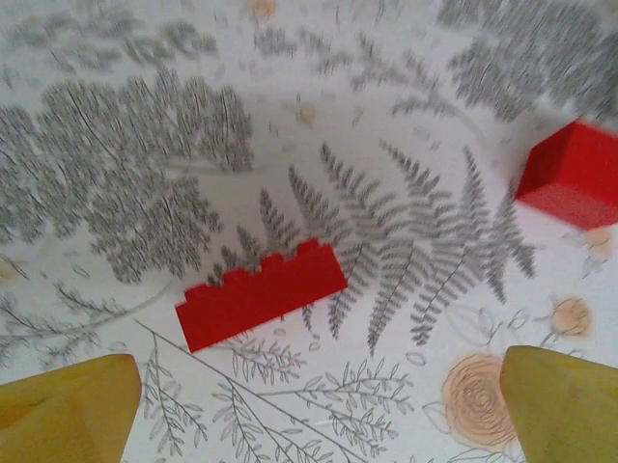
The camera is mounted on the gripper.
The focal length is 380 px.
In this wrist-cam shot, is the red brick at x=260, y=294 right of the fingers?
no
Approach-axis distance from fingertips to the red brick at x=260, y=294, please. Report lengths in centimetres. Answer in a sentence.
The axial distance from the jaws to the red brick at x=260, y=294 is 5.1 cm.
